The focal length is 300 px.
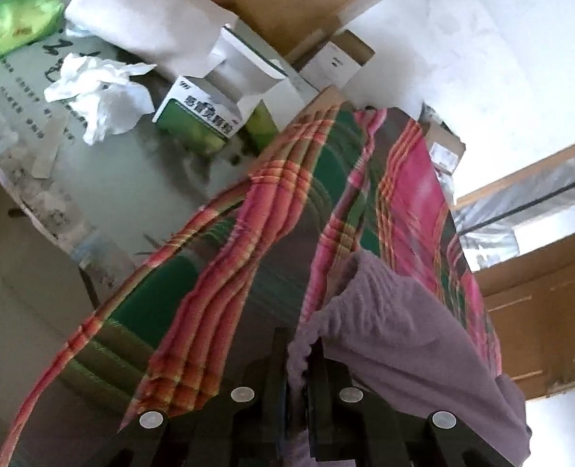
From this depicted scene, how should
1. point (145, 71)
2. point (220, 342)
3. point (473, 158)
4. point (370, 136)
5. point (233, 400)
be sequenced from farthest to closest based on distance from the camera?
point (473, 158) > point (370, 136) > point (145, 71) > point (220, 342) > point (233, 400)

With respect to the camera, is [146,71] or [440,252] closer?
[146,71]

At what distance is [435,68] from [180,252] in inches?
49.45

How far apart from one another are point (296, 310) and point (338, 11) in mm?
655

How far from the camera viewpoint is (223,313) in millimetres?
126

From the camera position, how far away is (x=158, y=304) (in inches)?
4.10

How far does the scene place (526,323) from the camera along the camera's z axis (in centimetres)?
125.5

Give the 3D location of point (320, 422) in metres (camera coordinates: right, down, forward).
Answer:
(0.008, 0.047, 0.063)

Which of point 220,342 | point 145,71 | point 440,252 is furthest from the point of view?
point 440,252

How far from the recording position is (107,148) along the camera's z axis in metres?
0.245

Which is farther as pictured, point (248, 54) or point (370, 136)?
point (370, 136)

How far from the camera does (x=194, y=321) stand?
0.372 feet

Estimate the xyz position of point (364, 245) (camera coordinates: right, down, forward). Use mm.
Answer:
(62, 9, 237)

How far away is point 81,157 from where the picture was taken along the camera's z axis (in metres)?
0.223

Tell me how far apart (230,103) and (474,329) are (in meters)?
0.527

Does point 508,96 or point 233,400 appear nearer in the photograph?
point 233,400

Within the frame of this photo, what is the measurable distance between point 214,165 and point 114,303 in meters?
0.263

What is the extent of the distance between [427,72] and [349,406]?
1283 millimetres

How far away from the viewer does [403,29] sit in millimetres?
898

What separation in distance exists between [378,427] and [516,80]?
1382mm

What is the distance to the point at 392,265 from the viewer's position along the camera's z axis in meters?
0.268

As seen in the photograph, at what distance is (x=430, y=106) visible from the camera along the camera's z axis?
1.074 m

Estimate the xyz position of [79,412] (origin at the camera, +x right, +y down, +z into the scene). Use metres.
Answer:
(-0.074, 0.060, 0.070)
